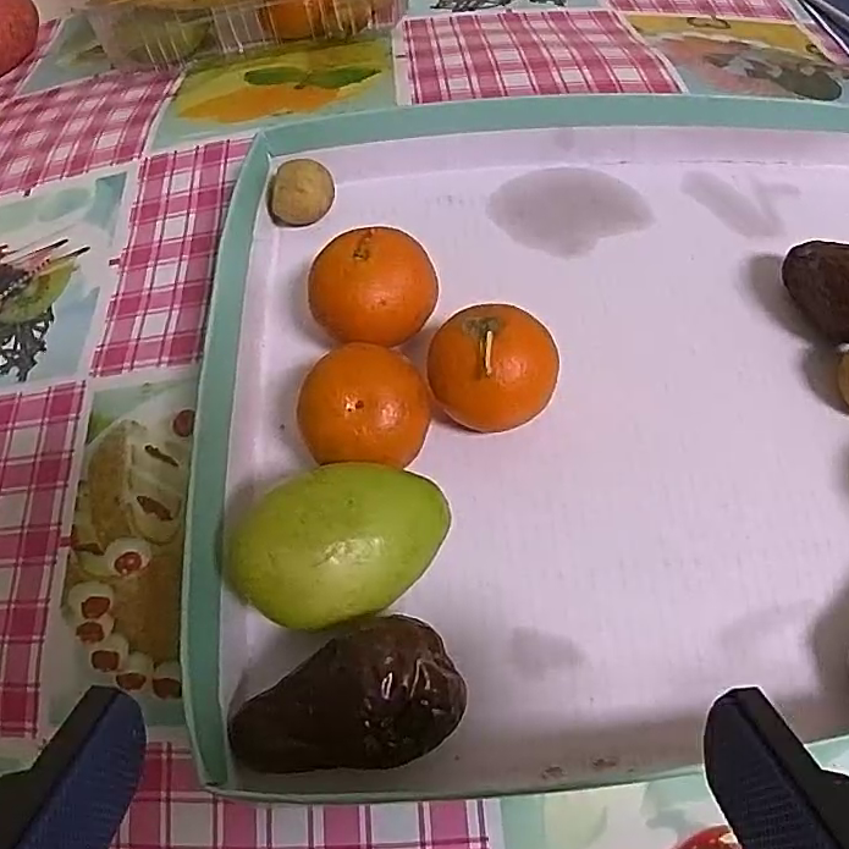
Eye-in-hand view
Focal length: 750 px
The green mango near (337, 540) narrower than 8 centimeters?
Yes.
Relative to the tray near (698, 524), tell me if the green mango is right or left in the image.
Left.
